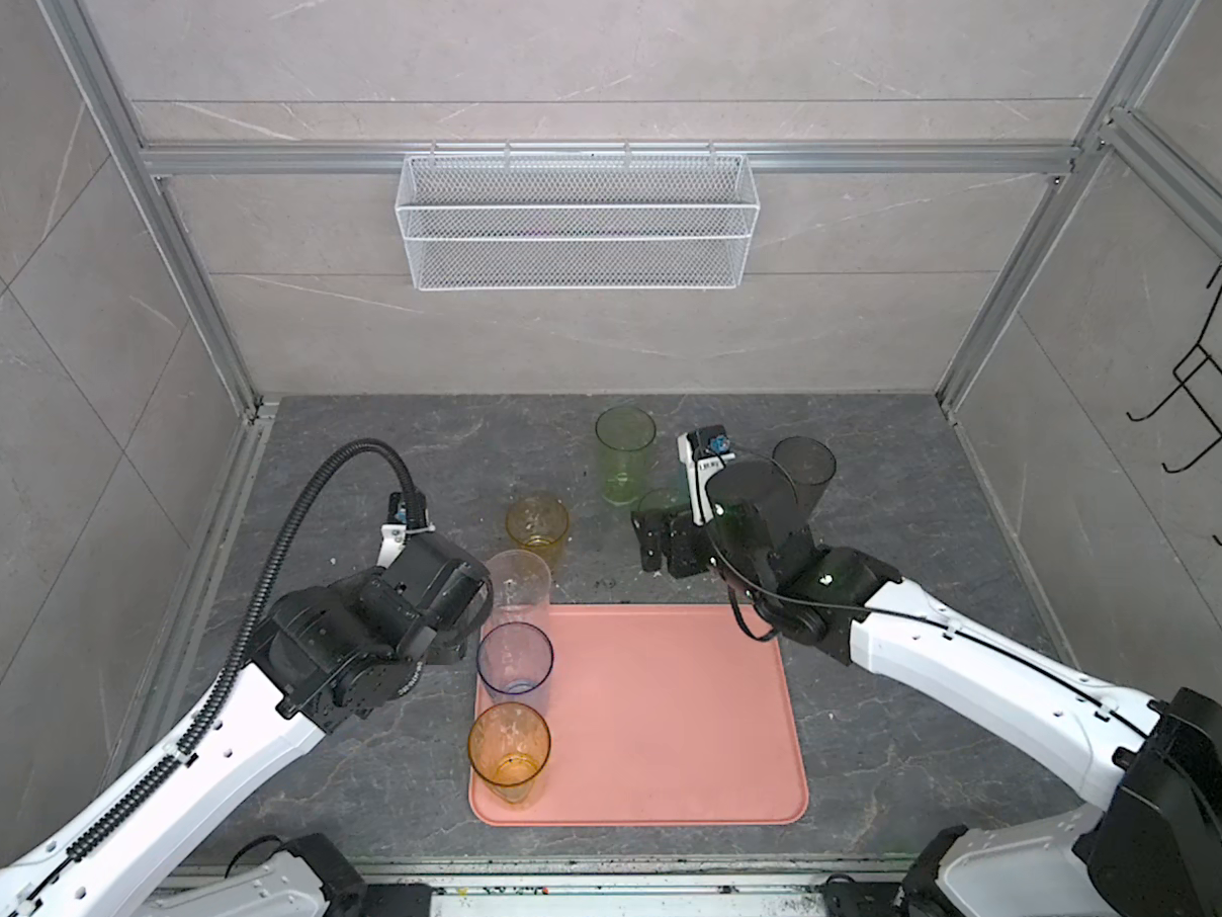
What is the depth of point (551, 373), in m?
1.234
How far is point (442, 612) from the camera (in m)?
0.534
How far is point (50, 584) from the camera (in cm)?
80.8
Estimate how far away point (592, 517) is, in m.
1.083
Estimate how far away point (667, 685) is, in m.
0.912
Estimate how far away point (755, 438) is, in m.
1.183
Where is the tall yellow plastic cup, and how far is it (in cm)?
(511, 750), 83.7 cm
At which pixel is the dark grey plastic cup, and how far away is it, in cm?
(803, 475), 94.2 cm
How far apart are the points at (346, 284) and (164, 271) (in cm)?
24.7
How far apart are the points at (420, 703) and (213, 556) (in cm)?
40.0
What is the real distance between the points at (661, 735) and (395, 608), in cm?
47.9
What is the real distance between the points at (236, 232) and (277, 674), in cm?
79.6
